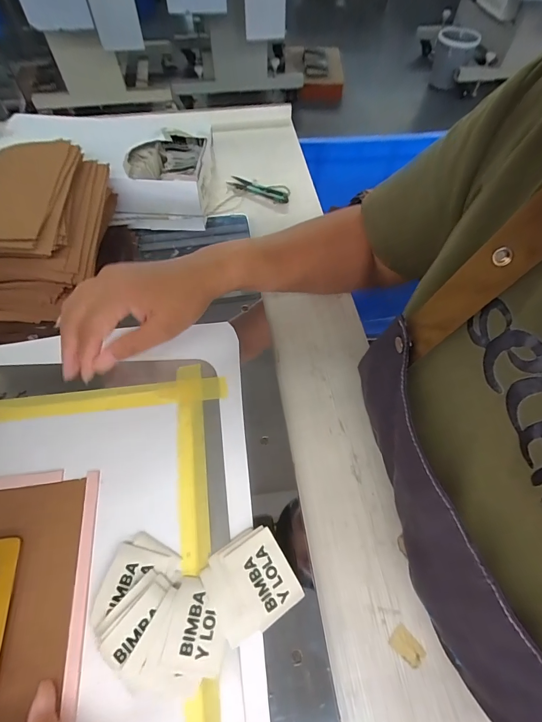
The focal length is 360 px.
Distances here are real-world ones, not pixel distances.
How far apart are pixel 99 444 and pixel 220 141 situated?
1.779ft

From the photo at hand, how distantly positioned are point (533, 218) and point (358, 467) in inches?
9.47

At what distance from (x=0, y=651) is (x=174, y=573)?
125mm

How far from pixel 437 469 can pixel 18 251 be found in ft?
1.371

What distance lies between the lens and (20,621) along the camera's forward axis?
10.35 inches

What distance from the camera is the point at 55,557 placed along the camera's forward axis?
28.7cm

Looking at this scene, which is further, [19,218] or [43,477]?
[19,218]

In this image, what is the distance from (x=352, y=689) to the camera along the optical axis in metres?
0.257

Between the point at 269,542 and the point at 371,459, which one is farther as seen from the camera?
the point at 371,459

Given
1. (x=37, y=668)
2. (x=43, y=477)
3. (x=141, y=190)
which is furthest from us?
(x=141, y=190)

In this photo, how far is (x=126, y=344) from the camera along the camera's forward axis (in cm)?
29.2

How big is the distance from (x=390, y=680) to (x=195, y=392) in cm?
27.6

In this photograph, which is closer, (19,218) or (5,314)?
(5,314)

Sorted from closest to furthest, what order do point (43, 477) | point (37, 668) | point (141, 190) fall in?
point (37, 668), point (43, 477), point (141, 190)

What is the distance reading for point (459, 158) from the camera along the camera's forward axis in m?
0.251

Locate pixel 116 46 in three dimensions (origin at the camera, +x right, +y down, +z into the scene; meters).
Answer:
(-0.842, -1.711, 1.934)

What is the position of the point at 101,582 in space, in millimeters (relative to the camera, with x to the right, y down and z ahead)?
(-129, 170, 272)

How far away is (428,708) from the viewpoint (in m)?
0.256

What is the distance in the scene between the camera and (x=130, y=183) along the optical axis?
473 millimetres

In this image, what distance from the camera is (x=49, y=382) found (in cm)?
35.9

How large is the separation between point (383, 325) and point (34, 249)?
0.586 metres

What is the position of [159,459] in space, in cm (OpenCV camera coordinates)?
(-10.3, 9.1, 32.9)

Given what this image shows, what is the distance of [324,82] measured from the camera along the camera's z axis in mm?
2285
